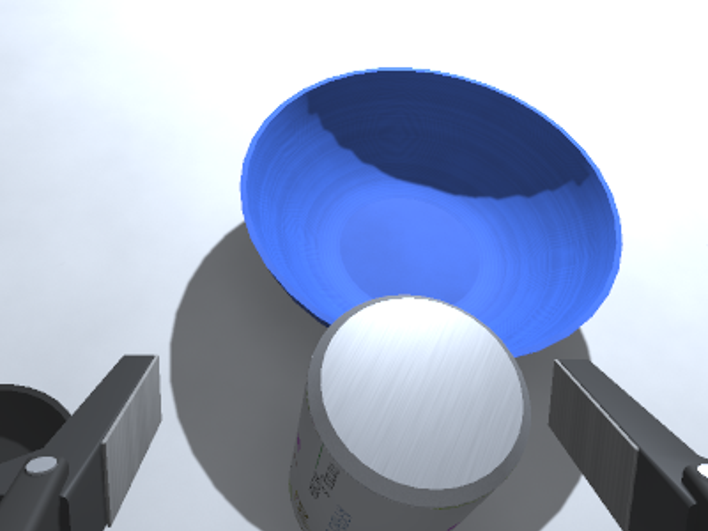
### if the hand moves 10 cm straight ahead, does it still fall short of point (558, 346)
True or false?
True

### aligned with the can within 5.1 cm? True or false?
True

### Camera frame question: should the TCP go up or down to point at point (156, 487)?
Down

### Measure how far point (319, 418) sits above or below the gripper's centerline in the wrist view.
Down 3.0 cm

